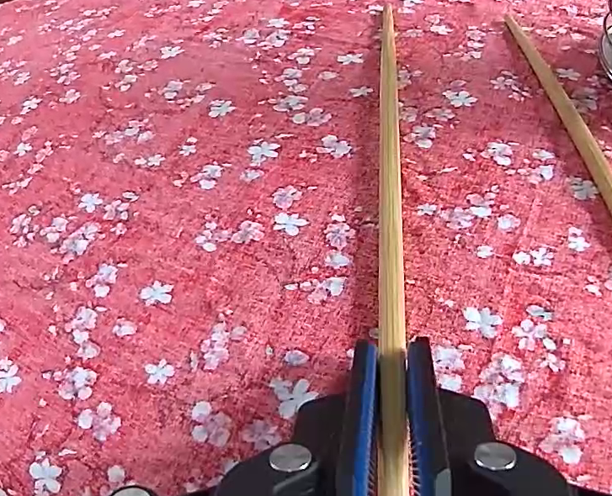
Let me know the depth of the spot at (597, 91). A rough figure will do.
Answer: Approx. 18 cm.
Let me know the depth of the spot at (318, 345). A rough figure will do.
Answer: Approx. 14 cm.
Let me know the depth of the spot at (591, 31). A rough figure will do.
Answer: Approx. 21 cm.
